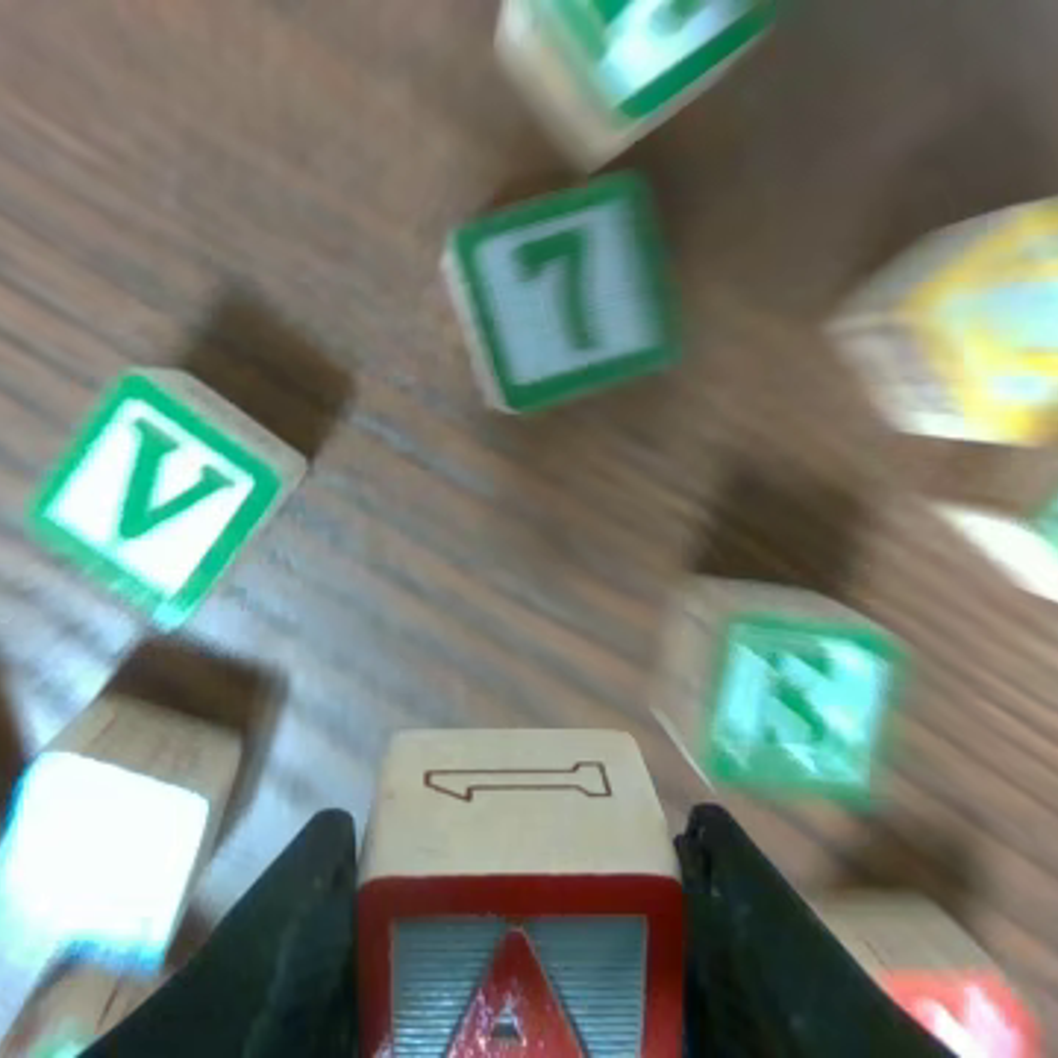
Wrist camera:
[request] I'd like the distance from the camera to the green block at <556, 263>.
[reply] 0.146 m
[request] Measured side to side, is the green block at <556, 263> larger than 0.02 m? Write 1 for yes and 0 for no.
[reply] 1
